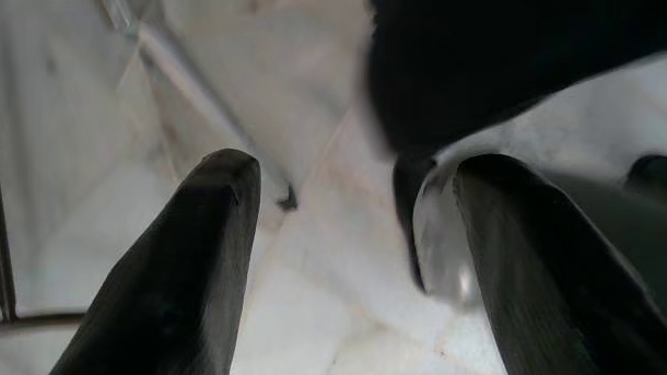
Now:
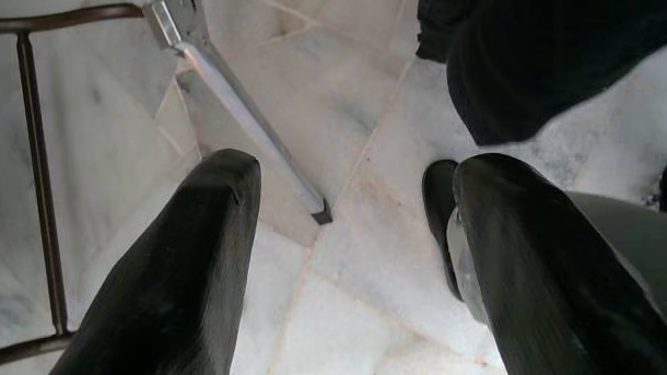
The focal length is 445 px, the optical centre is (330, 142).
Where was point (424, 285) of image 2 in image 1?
[388, 275]
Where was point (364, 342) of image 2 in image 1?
[325, 329]
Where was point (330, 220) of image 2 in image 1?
[295, 207]
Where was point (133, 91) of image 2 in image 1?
[92, 63]
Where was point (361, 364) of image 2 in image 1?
[321, 350]
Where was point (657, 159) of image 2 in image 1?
[623, 159]
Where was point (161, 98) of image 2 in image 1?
[121, 72]
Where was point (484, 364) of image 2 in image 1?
[442, 353]
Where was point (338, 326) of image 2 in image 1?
[300, 312]
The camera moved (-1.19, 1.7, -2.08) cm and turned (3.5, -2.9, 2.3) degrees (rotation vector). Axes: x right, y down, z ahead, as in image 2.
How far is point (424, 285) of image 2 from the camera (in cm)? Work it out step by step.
Same point in image 1: (388, 275)
Lens distortion: small
Corrected for the turn = (388, 275) rotated by (-3.5, 2.9, -2.3) degrees = (419, 303)
Disparity in y = 303 - 285 = 18 px
Pixels from centre = 303 - 142 = 161 px
Depth = (focal length * move down - pixels from centre * move ahead) / disparity = (445 * 1.7 - 161 * (-2.08)) / 18 = (756.5 - (-334.88)) / 18 = 1091.38 / 18 = 60.6 cm
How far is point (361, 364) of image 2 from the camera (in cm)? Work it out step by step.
Same point in image 1: (321, 350)
Lens distortion: small
Corrected for the turn = (321, 350) rotated by (-3.5, 2.9, -2.3) degrees = (353, 384)
Disparity in y = 384 - 364 = 20 px
Pixels from centre = 384 - 142 = 242 px
Depth = (focal length * move down - pixels from centre * move ahead) / disparity = (445 * 1.7 - 242 * (-2.08)) / 20 = (756.5 - (-503.36)) / 20 = 1259.86 / 20 = 63.0 cm
